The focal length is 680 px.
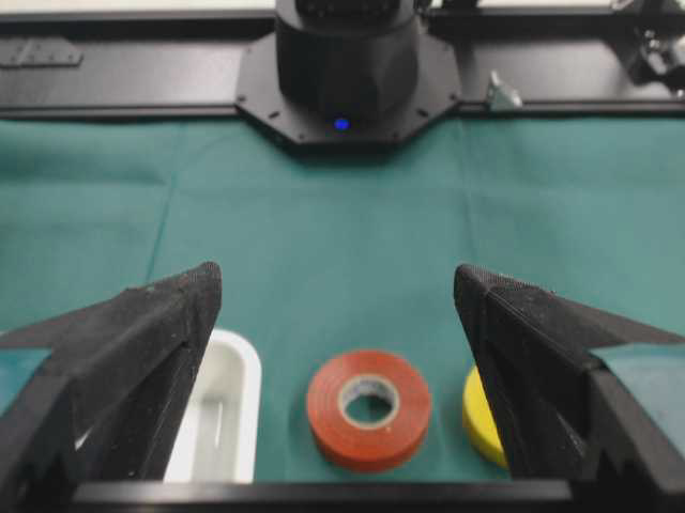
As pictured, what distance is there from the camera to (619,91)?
65.1 centimetres

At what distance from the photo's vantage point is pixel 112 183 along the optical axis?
1.881 ft

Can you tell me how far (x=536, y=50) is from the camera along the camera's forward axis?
70.3cm

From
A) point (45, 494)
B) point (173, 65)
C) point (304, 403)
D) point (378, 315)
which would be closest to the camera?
point (45, 494)

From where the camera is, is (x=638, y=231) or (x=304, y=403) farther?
(x=638, y=231)

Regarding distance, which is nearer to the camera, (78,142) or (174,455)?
(174,455)

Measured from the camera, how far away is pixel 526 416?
13.1 cm

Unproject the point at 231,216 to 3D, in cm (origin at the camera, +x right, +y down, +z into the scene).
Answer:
(-8.1, -2.8, 54.3)

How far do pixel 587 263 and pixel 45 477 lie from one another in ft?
1.551

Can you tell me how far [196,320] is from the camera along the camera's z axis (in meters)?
0.146

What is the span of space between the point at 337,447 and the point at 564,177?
0.312 meters

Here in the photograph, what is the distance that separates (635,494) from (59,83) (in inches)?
27.89

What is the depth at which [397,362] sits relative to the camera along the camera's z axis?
42.7 centimetres

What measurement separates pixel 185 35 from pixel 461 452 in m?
0.549

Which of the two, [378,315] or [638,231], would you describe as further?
[638,231]

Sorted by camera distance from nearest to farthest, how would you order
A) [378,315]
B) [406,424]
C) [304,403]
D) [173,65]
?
[406,424] < [304,403] < [378,315] < [173,65]

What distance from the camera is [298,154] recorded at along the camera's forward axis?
1.940 ft

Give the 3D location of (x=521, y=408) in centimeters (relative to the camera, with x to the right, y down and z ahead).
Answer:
(3.7, 3.1, 13.2)

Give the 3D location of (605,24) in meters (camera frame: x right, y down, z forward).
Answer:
(0.294, -0.246, 0.732)

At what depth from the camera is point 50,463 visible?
0.090 m

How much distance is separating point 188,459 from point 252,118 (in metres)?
0.318

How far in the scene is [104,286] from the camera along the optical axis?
497 millimetres

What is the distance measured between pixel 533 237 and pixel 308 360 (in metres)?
0.202
